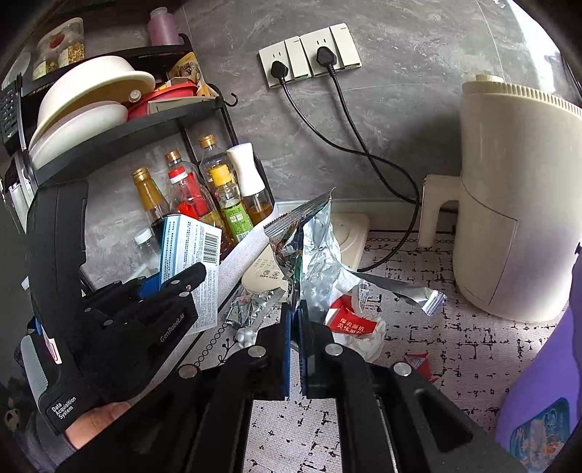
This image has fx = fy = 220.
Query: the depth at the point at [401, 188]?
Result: roughly 36.0 centimetres
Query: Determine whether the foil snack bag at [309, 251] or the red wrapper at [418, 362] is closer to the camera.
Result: the foil snack bag
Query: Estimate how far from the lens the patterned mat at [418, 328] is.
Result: roughly 22.0 centimetres
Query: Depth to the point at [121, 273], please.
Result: roughly 38.5 centimetres
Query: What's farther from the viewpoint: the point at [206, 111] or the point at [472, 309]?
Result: the point at [206, 111]
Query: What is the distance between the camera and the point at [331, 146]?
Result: roughly 37.9 centimetres
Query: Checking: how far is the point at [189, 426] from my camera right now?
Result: roughly 4.6 centimetres
